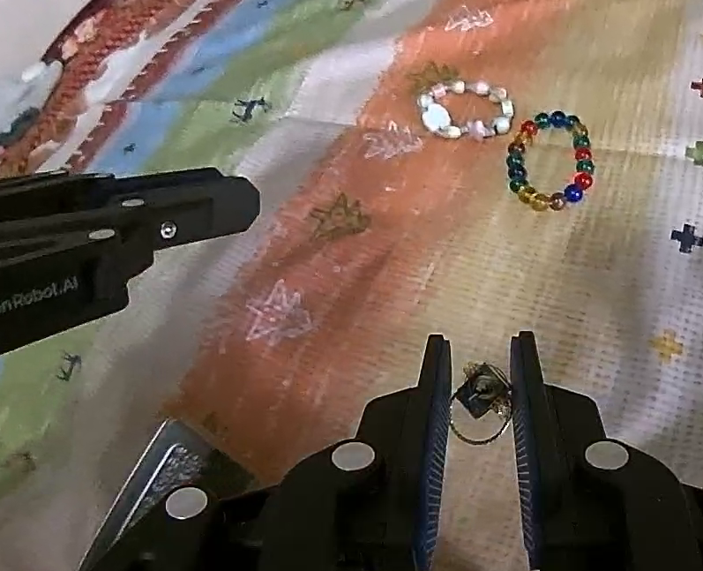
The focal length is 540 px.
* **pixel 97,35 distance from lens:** 71 centimetres
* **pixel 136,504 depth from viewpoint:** 19 centimetres
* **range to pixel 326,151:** 36 centimetres
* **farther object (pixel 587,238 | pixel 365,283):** pixel 365,283
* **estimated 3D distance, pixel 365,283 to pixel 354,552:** 22 centimetres
